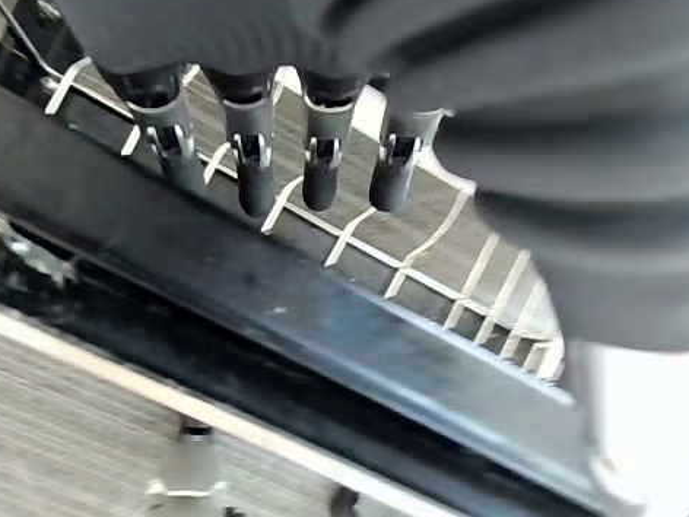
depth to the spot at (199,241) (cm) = 12.8
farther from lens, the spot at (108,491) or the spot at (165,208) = spot at (108,491)
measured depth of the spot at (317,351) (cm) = 13.1
